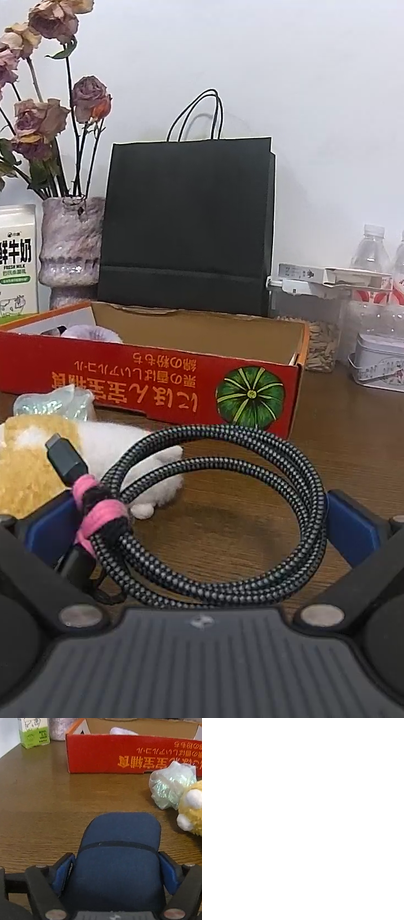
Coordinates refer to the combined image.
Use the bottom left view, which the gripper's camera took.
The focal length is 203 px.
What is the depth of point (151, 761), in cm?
33.7
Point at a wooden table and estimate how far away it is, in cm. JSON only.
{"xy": [8, 809], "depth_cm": 25.6}
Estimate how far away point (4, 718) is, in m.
0.60
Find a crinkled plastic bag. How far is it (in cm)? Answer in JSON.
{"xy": [171, 785], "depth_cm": 23.2}
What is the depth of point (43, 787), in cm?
30.7
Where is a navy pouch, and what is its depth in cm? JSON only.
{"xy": [119, 850], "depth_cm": 13.2}
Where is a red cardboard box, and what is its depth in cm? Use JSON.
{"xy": [151, 757], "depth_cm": 33.4}
